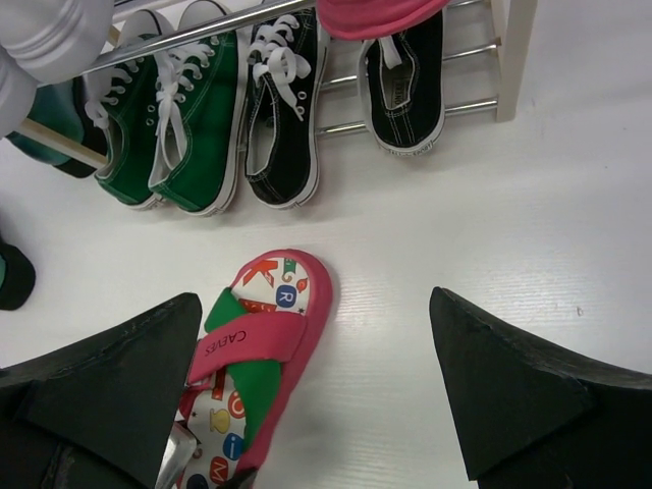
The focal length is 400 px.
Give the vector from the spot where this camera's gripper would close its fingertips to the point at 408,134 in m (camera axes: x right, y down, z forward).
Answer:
(0.072, -0.113, 0.187)

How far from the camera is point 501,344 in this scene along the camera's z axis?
9.0cm

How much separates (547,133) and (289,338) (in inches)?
11.74

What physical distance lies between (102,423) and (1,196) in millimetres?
689

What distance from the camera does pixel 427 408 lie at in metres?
0.349

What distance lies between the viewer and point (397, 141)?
0.347m

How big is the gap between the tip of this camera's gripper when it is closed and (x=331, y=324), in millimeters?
251

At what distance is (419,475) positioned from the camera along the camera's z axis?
13.34 inches

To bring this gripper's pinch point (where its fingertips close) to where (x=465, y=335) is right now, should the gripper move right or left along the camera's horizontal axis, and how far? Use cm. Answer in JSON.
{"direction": "right", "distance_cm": 4.3}

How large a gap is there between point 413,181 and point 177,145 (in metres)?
0.232

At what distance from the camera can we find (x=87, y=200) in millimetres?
540

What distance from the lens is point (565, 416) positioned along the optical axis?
0.206 feet

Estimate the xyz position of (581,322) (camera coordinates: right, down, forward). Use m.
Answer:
(0.208, 0.061, 0.327)

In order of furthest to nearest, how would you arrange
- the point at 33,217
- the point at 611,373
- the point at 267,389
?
the point at 33,217 → the point at 267,389 → the point at 611,373

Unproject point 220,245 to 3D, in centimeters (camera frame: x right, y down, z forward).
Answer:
(-12.1, -0.3, 45.6)

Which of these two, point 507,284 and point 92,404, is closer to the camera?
point 92,404

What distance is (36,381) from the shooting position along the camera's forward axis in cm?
7.0

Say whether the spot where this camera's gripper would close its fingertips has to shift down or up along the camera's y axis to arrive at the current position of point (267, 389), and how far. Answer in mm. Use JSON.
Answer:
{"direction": "down", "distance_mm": 100}

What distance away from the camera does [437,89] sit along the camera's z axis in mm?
342

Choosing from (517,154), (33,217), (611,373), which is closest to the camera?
(611,373)

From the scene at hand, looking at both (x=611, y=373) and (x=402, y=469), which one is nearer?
(x=611, y=373)

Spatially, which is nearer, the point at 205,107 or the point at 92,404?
the point at 92,404

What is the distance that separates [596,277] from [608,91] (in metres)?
0.171

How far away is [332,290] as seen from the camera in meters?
0.401

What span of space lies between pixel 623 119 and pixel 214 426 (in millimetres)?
461

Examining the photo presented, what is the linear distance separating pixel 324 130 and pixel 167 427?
369mm

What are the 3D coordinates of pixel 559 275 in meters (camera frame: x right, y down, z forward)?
(0.197, 0.024, 0.340)
